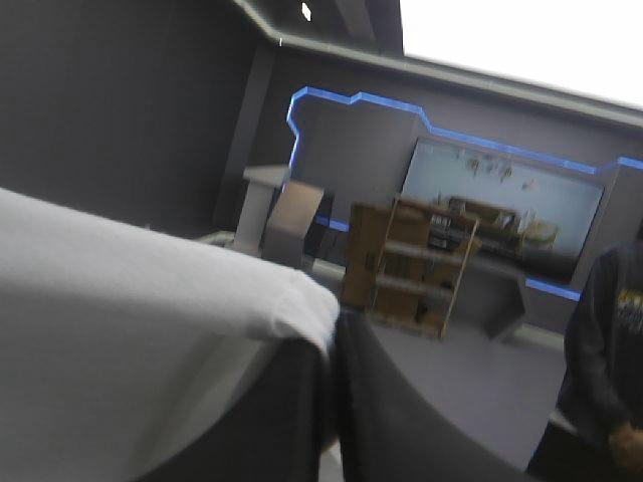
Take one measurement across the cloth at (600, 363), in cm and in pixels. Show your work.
Real size: about 50.5 cm
Edge pixels: (600, 257), (600, 445)
Size in the image = 445 - 257 = 188 px
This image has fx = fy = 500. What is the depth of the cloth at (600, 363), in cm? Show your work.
Depth = focal length * real size / size in the image = 500 * 50.5 / 188 = 134.3 cm
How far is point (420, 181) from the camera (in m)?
5.648
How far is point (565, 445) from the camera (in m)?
1.411
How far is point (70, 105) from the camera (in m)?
3.663
